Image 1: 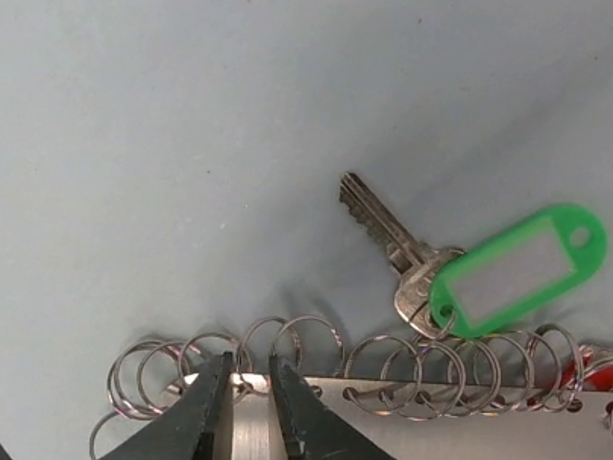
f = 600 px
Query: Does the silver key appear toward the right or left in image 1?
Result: Right.
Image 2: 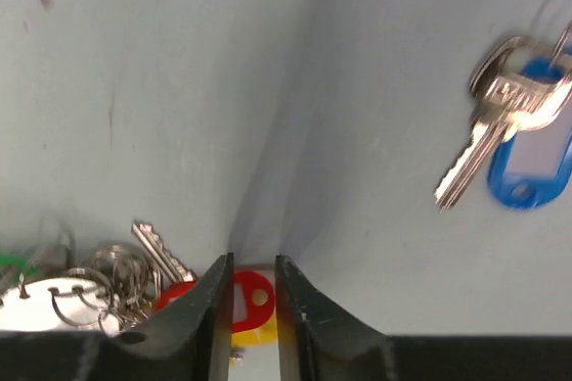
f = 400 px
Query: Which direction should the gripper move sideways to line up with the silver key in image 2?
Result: Left.
